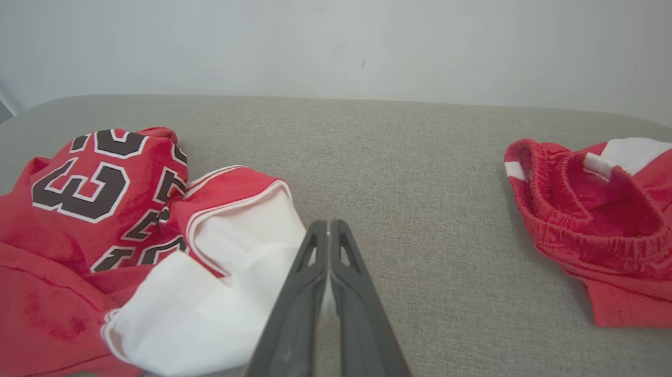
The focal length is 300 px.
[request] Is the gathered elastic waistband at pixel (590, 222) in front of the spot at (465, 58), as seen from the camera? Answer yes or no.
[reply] Yes
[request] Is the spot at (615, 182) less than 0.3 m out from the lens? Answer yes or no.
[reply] Yes
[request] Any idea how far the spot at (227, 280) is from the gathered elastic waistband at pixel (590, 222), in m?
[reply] ~0.224 m
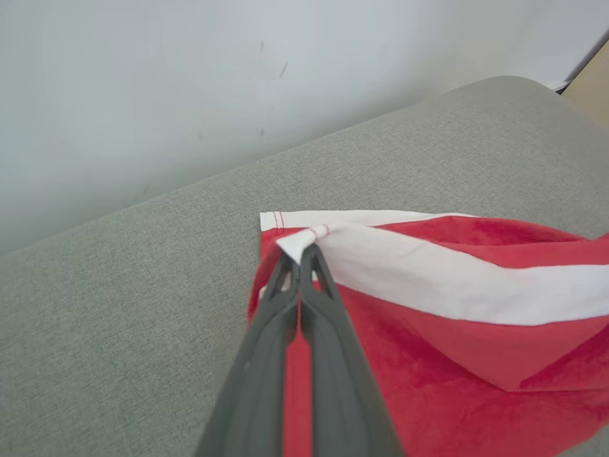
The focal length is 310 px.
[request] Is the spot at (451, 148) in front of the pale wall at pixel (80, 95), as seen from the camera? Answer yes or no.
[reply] No
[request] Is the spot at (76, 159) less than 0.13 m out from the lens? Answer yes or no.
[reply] No
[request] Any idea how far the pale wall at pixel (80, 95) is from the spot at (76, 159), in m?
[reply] ~0.073 m
